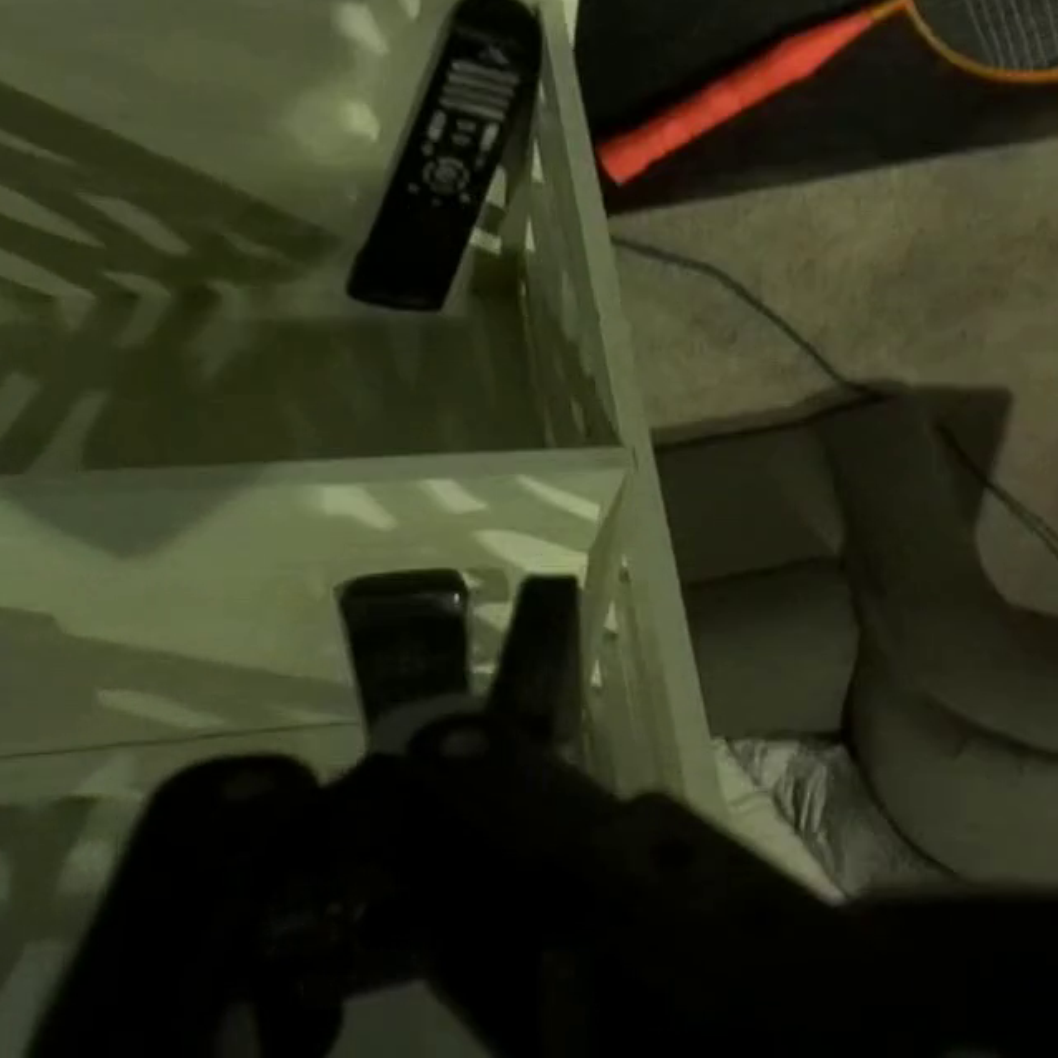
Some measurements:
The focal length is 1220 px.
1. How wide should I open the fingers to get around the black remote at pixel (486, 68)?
Approximately 5.3 centimetres
